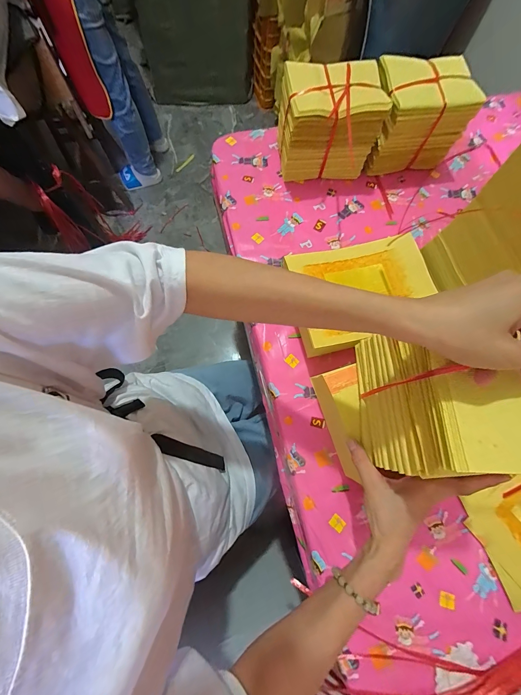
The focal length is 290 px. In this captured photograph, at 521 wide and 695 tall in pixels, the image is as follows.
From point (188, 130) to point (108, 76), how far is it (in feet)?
1.835

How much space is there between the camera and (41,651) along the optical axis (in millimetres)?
142

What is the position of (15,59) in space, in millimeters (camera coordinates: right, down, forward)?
(-681, -799, 795)

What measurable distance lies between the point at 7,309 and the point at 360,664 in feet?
1.802

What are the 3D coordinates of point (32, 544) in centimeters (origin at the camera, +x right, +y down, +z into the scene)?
(-11.9, 10.3, 15.0)

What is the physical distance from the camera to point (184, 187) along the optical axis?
145.1 cm

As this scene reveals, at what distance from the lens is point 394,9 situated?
0.875m

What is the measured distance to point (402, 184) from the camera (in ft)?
1.958

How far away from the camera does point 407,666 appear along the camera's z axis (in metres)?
0.366

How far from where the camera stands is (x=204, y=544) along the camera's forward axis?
430 mm

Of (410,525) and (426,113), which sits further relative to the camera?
(426,113)

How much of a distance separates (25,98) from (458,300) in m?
1.353

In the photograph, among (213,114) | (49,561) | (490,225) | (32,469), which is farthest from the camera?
(213,114)

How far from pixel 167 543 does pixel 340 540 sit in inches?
10.67

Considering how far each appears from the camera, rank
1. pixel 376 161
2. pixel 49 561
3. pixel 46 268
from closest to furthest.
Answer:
pixel 49 561 < pixel 46 268 < pixel 376 161

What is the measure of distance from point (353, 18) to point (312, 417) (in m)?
1.313

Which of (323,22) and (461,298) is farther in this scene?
(323,22)

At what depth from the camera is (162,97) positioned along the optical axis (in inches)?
59.33

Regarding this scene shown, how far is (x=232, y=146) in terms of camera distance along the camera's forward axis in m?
0.607

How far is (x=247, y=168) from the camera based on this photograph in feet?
1.930

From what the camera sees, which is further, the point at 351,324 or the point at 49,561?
the point at 351,324

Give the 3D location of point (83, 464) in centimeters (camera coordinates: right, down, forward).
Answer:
(-12.9, 8.5, 20.8)

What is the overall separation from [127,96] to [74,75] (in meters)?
0.247
